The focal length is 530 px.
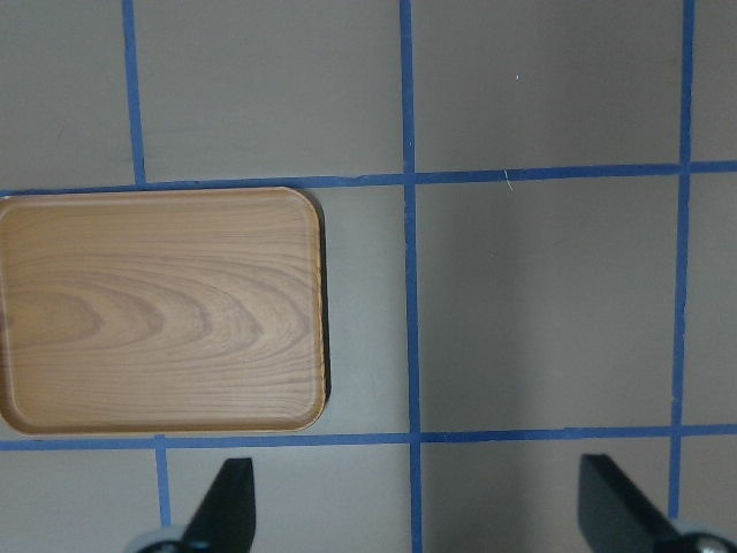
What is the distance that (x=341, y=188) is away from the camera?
481 millimetres

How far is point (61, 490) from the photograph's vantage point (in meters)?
0.518

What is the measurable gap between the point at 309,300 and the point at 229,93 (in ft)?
0.649

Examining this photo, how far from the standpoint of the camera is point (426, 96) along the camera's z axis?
0.470m

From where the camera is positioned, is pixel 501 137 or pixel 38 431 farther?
pixel 38 431

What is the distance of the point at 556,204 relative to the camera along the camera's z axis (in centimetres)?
47.7

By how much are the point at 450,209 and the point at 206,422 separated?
304 millimetres

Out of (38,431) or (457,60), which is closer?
(457,60)

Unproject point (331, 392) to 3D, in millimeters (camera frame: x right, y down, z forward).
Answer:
(-40, 110, 501)

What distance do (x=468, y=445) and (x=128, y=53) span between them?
0.473m

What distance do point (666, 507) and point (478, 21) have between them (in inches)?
18.96

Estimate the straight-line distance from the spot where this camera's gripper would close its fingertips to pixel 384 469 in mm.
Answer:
370

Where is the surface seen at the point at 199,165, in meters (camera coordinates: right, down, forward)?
(-0.157, -0.100, 0.482)

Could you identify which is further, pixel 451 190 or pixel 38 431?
pixel 38 431

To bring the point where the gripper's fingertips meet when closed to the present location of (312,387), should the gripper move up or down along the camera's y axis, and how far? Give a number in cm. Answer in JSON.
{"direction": "down", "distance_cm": 4.7}

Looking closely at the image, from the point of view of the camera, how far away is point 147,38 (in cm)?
47.2

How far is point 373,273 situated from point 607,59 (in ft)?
0.909

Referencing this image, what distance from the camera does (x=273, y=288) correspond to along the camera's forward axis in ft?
1.612

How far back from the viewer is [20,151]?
1.590 feet

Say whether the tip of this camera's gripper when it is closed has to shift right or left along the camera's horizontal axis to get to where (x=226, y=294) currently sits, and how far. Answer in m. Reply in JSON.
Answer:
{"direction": "left", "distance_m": 0.148}

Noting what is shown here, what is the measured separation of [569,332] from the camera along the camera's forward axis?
489mm

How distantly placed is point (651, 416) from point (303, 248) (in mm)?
359

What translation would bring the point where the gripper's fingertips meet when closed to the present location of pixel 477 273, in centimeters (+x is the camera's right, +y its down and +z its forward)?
(8.3, -6.0, 32.5)

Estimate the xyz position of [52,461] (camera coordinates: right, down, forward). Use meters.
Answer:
(-0.312, 0.181, 0.515)

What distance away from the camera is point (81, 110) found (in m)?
0.480
